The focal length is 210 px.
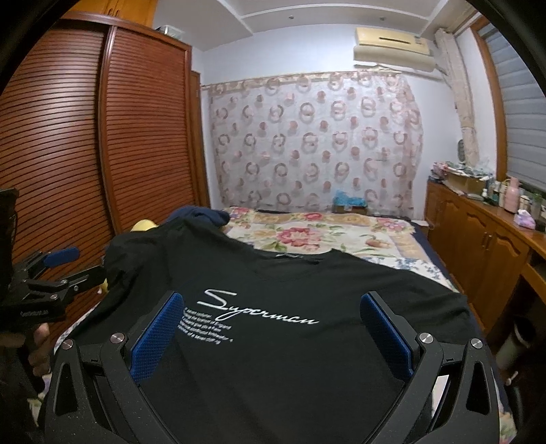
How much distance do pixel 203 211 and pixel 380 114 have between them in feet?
6.303

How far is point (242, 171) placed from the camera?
2193mm

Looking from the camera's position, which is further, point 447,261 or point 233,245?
point 447,261

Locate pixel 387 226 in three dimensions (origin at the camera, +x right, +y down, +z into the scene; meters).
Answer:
(0.753, -0.044, 1.238)

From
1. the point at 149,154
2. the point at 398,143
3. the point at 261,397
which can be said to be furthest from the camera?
the point at 398,143

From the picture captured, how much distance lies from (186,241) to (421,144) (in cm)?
213.9

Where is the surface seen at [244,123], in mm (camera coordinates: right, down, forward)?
(-288, -1141, 1992)

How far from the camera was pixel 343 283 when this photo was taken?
344 millimetres

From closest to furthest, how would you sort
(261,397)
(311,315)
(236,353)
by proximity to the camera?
(261,397), (236,353), (311,315)

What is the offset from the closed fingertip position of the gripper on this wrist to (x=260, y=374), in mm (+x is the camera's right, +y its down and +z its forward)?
(-14, 120, 69)

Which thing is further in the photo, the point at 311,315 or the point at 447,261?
the point at 447,261

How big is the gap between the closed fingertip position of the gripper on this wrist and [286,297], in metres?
0.207

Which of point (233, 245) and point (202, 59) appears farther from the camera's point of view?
point (202, 59)

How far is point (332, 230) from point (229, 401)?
117.1 cm

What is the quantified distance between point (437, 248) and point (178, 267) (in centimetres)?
197.0

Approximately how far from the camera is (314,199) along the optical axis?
2087 millimetres

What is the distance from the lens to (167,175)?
111.5 cm

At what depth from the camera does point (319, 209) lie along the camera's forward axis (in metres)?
2.109

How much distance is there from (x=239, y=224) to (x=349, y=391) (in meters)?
1.271

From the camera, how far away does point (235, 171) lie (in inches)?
87.31

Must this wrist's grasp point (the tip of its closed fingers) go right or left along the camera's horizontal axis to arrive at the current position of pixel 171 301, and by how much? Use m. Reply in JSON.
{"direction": "left", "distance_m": 0.054}

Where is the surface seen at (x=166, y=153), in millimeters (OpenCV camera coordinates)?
(-622, -466, 1081)

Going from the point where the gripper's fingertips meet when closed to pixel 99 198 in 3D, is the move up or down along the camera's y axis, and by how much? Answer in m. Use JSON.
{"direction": "up", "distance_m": 0.193}

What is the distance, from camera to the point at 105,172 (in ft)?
2.334

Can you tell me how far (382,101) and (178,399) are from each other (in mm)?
2269

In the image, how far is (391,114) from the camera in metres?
1.537

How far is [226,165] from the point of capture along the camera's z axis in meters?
2.216
